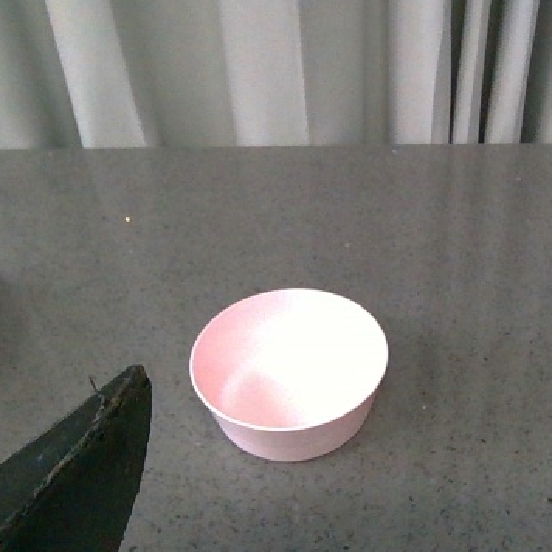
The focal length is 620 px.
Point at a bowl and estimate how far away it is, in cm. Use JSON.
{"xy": [289, 371], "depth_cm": 42.7}
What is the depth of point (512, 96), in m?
0.70
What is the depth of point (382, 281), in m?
0.52
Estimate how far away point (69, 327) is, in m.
0.46
